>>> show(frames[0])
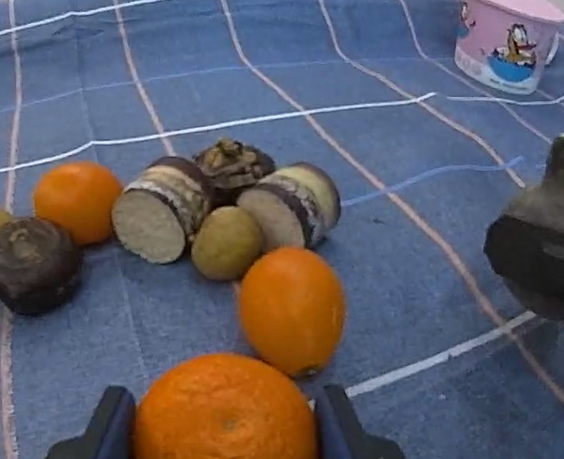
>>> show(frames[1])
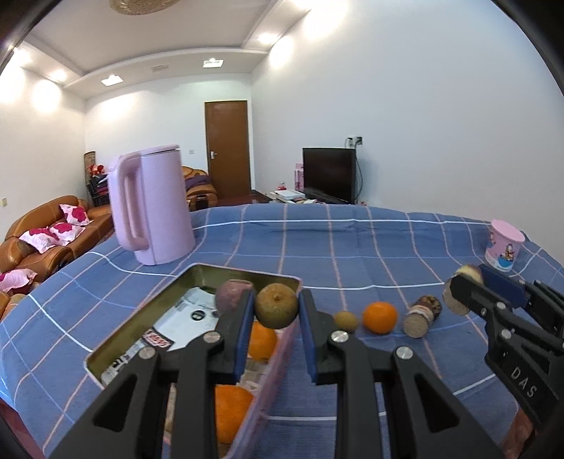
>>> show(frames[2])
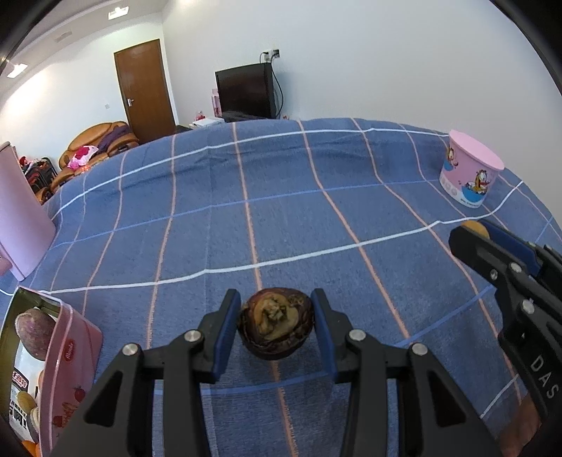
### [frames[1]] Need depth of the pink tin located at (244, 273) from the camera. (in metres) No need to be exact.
0.25 metres.

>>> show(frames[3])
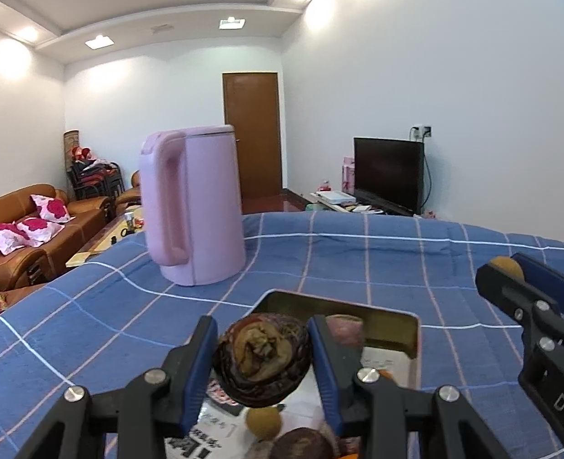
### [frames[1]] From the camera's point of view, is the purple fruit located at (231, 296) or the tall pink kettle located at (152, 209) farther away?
The tall pink kettle.

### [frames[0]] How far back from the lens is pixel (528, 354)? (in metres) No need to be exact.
0.16 metres.

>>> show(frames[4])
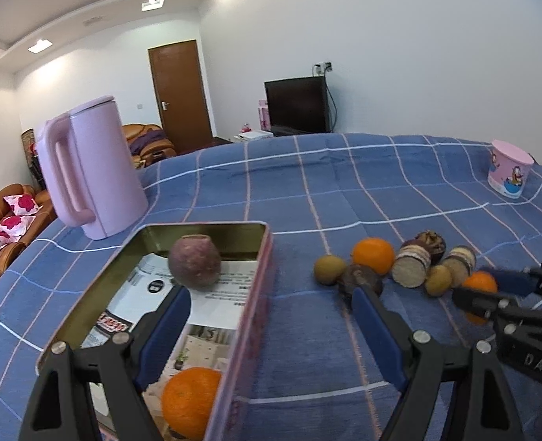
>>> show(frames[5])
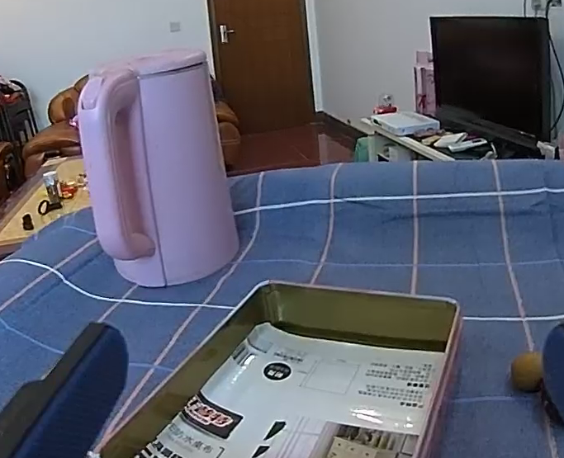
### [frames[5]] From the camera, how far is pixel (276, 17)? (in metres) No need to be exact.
4.18 metres.

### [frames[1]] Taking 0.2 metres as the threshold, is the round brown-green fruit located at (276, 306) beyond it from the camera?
No.

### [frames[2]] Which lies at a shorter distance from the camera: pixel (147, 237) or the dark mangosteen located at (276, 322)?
The dark mangosteen located at (276, 322).

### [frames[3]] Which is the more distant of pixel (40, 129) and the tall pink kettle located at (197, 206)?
Pixel (40, 129).

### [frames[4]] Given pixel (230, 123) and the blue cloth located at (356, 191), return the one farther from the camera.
Pixel (230, 123).

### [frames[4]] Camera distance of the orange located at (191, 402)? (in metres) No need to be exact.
0.09 metres.

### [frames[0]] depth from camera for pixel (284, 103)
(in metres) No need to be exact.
0.31 metres.

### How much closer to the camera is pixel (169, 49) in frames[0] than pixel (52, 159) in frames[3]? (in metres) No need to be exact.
2.50 metres.

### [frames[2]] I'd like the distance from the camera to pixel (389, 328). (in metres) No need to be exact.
0.12 metres.

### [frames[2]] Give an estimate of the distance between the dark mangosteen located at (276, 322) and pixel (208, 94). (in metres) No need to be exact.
2.79 metres.

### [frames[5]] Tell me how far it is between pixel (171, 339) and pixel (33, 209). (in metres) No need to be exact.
1.82 metres.

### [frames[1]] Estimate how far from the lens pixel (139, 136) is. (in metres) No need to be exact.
3.14 metres.

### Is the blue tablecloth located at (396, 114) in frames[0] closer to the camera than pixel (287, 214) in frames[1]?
Yes.

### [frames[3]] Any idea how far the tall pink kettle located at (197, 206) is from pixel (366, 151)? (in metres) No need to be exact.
1.88 metres.

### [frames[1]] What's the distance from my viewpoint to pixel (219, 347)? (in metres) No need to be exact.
0.07 metres.

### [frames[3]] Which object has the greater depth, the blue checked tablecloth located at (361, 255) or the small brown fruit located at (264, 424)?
The blue checked tablecloth.

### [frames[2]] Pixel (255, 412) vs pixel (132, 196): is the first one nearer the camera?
Yes.

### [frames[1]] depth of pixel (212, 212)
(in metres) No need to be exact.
0.47 metres.

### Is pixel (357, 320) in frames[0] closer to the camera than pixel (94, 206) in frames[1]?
Yes.

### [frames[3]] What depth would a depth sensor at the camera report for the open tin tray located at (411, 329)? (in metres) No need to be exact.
0.22 metres.

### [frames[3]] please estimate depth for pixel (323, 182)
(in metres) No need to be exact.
3.22 metres.

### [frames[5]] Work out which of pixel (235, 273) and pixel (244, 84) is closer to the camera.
Pixel (235, 273).

